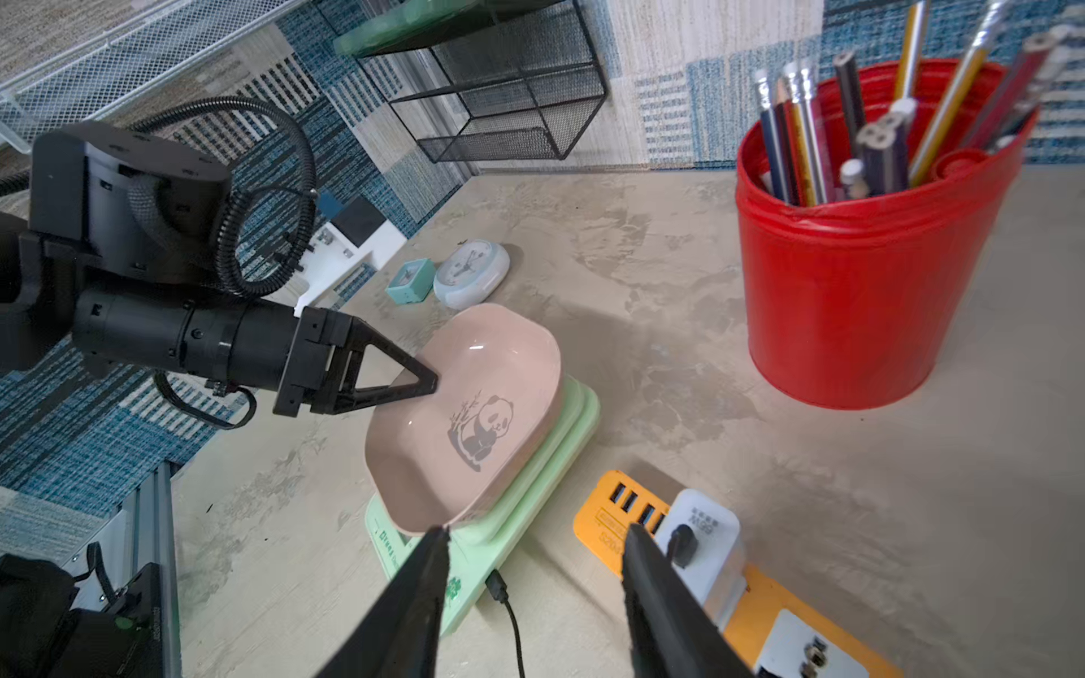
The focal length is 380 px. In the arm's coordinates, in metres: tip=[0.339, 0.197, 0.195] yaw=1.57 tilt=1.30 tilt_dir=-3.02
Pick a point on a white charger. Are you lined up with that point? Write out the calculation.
White charger: pixel (704, 527)
Going straight down, the gripper lands at: (670, 670)
Offset right in the image ≈ 0.038 m
Offset up in the image ≈ 0.036 m
Image right, in the arm's axes = (cos(yaw), sin(yaw)) = (cos(1.57), sin(1.57)) = (0.001, 1.000)
Image up, in the arm's axes = (-sin(yaw), cos(yaw)) = (-1.000, 0.001)
Move = offset right × image right + offset up × image up = 0.038 × (0.001, 1.000) + 0.036 × (-1.000, 0.001) = (-0.036, 0.038) m
New position = tip + move = (0.339, 0.197) + (-0.036, 0.038) = (0.303, 0.235) m
Distance to move = √((-0.036)² + 0.038²) = 0.052 m
Lined up (within 0.02 m)? 0.052 ≥ 0.02, so no
